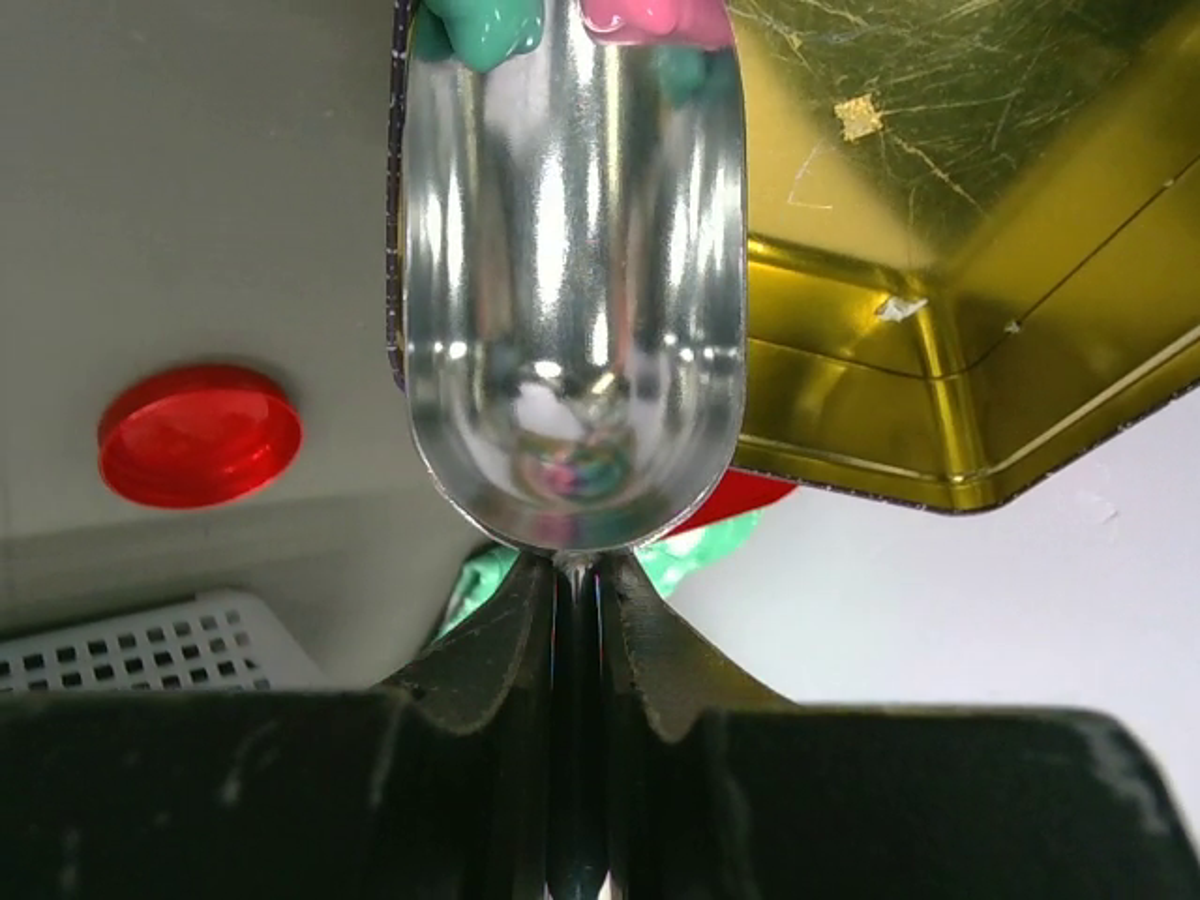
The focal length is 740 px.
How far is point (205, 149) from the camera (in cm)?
18.9
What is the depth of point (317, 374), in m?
0.272
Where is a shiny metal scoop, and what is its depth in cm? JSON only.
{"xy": [572, 195], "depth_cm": 11.2}
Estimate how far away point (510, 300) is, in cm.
11.7
